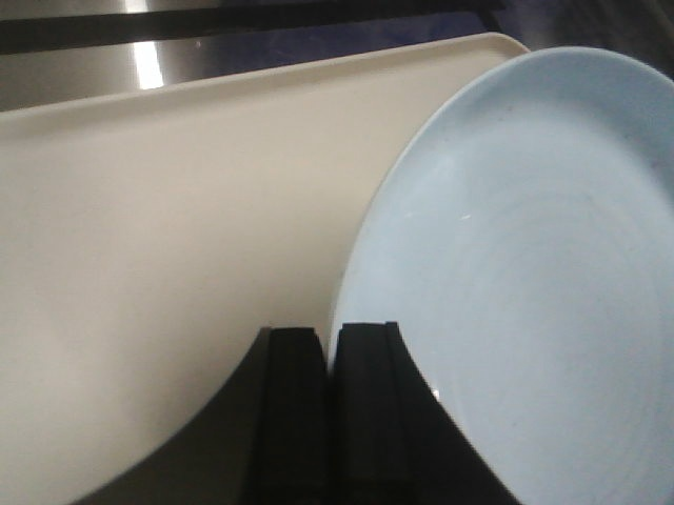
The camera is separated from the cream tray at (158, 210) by 8 in.
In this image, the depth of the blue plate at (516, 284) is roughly 6 in.
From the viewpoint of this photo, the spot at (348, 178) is 10 in away.
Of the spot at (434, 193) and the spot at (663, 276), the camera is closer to the spot at (434, 193).
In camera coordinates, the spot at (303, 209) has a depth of 9 in.
